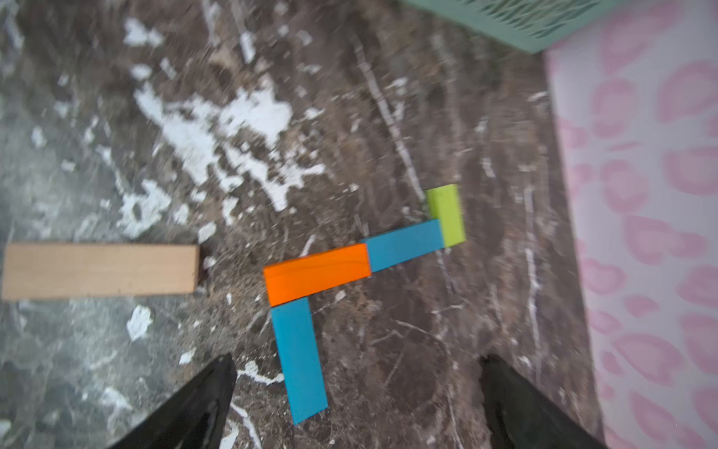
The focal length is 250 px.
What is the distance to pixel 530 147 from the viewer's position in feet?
1.201

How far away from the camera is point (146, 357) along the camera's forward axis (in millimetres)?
172

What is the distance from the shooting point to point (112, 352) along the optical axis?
165 mm

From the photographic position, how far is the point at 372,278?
24.9 cm

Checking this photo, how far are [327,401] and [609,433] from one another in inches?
23.32

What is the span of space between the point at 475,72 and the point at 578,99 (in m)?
0.209

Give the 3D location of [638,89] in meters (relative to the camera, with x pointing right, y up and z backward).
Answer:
(0.372, 0.168, -0.343)

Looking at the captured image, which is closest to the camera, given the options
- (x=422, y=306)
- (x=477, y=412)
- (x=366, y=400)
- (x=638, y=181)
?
(x=366, y=400)

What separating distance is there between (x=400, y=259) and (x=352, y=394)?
126 mm

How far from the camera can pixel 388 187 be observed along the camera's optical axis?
0.853 ft

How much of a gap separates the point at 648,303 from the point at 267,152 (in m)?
0.564

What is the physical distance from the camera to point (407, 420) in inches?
10.37

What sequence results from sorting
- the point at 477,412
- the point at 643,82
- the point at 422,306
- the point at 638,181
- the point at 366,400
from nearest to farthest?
the point at 366,400, the point at 422,306, the point at 477,412, the point at 643,82, the point at 638,181

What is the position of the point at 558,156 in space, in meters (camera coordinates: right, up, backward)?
(0.307, 0.097, -0.395)

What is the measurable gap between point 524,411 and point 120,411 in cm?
23.5

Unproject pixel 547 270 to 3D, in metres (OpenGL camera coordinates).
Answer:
(0.277, -0.064, -0.377)

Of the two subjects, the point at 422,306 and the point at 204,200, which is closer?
the point at 204,200

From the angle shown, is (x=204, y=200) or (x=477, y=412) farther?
(x=477, y=412)

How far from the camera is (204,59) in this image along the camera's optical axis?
190mm

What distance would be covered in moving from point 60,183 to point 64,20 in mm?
95

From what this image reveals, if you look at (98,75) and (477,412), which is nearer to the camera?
(98,75)

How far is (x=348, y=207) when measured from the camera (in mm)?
240

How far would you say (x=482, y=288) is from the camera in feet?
1.038
